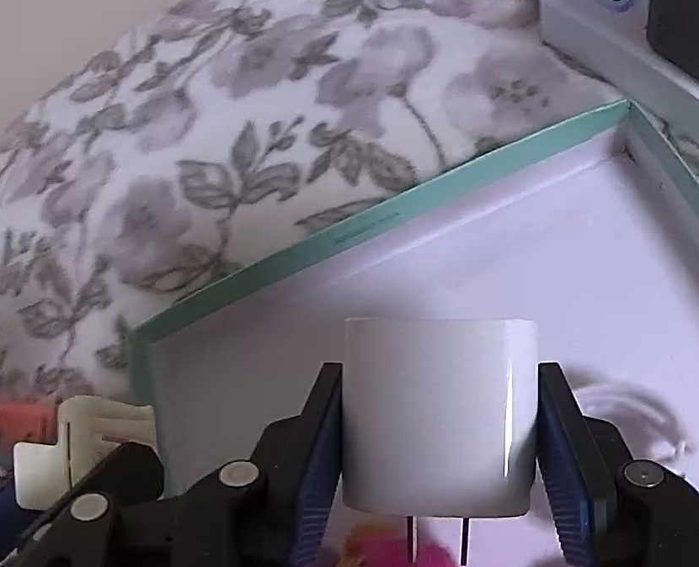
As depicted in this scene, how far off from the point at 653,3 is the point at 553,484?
17.5 centimetres

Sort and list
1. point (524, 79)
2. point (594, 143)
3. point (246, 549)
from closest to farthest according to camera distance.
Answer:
1. point (246, 549)
2. point (594, 143)
3. point (524, 79)

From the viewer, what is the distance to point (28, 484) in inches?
5.65

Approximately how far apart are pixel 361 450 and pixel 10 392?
0.29 meters

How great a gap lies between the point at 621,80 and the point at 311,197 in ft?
0.51

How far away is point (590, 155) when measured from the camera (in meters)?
0.19

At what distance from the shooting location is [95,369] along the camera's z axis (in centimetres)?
25.8

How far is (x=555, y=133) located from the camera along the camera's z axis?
0.18 m

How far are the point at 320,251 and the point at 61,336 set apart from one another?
7.32 inches

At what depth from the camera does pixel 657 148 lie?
6.53 inches

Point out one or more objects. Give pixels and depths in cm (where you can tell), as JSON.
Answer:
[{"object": "white plug adapter", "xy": [439, 414], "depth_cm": 10.1}, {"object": "tray", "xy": [392, 220], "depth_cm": 19.8}, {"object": "white cable", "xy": [637, 422]}]

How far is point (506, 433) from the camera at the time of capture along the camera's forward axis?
0.321 ft

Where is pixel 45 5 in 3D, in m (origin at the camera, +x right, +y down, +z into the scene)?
(-0.273, -0.225, 0.343)

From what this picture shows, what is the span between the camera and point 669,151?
157 mm

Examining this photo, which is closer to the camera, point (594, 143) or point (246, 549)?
point (246, 549)

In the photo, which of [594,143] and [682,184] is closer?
[682,184]

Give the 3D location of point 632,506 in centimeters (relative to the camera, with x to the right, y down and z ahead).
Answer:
(4.3, 3.7, 6.8)

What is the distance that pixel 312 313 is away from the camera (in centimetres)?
21.8
